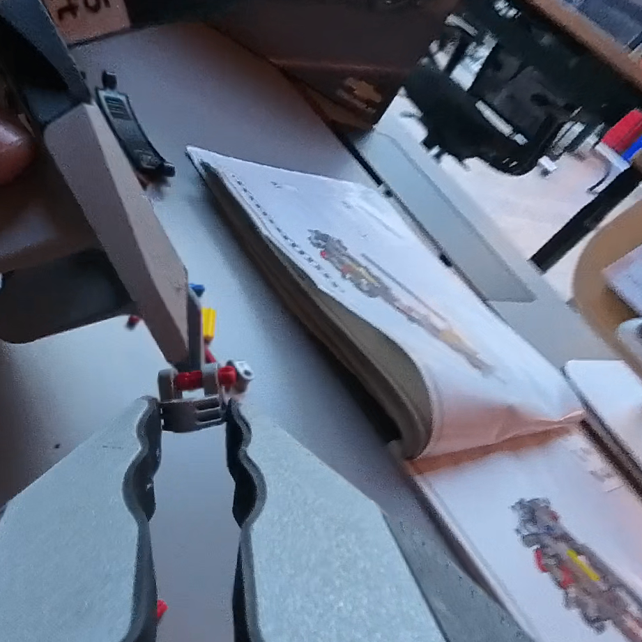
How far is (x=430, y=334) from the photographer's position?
1.232 ft

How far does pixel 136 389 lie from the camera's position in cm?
23.2

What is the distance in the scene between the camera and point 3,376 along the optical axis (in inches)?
7.73

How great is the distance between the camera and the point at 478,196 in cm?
352.3

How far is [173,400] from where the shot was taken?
13.5 centimetres

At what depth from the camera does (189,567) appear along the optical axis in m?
0.182

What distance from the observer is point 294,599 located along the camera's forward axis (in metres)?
0.073

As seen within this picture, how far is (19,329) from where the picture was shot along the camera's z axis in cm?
16.6
